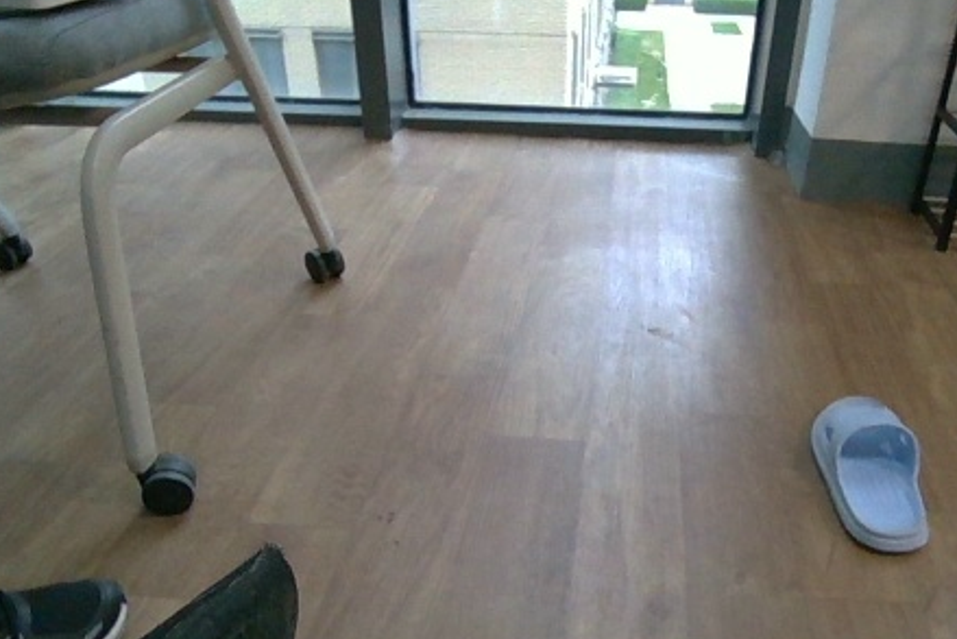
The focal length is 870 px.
Input: Check whether the caster at <168, 483> measures more than 30 millimeters from side to side.
[A] Yes
[B] No
Output: A
